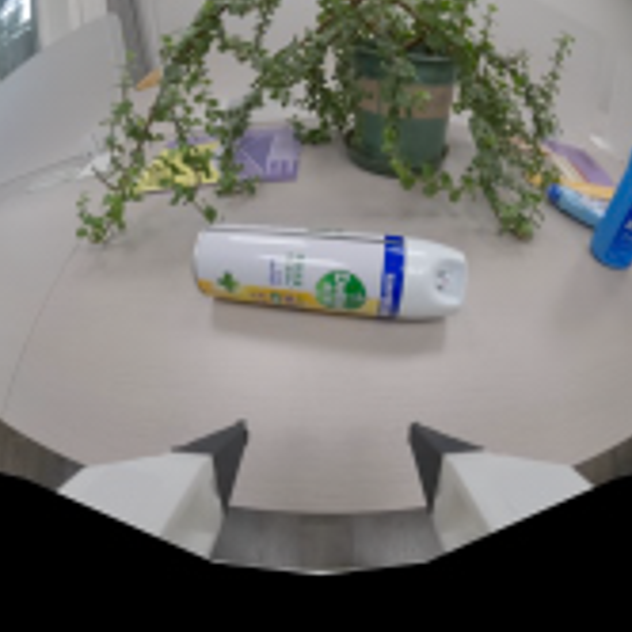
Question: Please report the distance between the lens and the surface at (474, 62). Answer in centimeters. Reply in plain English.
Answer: The distance between the lens and the surface at (474, 62) is 25.2cm.

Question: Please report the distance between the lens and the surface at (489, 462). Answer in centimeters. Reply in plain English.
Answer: The distance between the lens and the surface at (489, 462) is 8.8cm.

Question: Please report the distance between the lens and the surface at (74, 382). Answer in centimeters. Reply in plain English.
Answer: The distance between the lens and the surface at (74, 382) is 24.4cm.

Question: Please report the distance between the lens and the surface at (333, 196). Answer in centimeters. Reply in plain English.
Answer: The distance between the lens and the surface at (333, 196) is 38.2cm.

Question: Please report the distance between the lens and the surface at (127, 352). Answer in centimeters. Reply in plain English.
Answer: The distance between the lens and the surface at (127, 352) is 26.5cm.

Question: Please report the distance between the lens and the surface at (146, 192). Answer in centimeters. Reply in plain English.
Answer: The distance between the lens and the surface at (146, 192) is 41.8cm.

